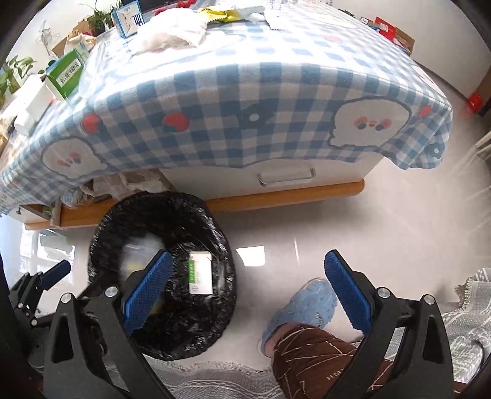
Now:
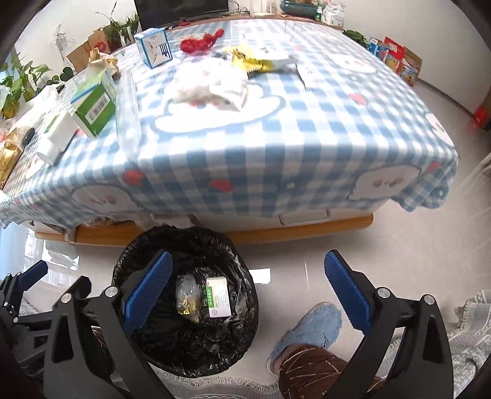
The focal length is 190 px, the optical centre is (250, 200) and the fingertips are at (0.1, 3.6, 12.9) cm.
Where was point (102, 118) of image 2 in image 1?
[73, 82]
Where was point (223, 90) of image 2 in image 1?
[180, 30]
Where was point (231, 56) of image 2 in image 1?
[198, 12]
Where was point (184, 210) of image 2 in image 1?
[146, 161]
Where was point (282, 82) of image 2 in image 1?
[247, 26]
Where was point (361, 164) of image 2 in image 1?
[334, 90]
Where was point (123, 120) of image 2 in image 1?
[89, 75]
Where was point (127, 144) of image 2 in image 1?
[88, 93]
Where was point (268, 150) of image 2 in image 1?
[218, 69]
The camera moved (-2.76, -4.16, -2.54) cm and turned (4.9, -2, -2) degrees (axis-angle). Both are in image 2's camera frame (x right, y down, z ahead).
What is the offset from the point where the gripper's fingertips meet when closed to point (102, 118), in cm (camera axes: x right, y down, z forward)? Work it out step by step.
Match in image 1: (73, 82)
Lens distortion: too large to triangulate
Estimated depth ≈ 15.6 cm
Right of the camera ≈ -17.3 cm
Down from the camera ≈ -9.5 cm
Offset = (right, down, depth) - fingertips = (-17.3, -9.5, 15.6) - (0.1, 3.6, 12.9) = (-17.4, -13.1, 2.7) cm
If I closed now, would that point be between the fingertips? no
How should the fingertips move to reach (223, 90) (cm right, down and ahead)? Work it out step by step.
Match in image 1: (180, 30)
Lens distortion: too large to triangulate
Estimated depth ≈ 14.2 cm
Right of the camera ≈ -2.3 cm
Down from the camera ≈ -9.4 cm
Offset = (right, down, depth) - fingertips = (-2.3, -9.4, 14.2) - (0.1, 3.6, 12.9) = (-2.4, -13.0, 1.3) cm
If I closed now, would that point be between the fingertips? no
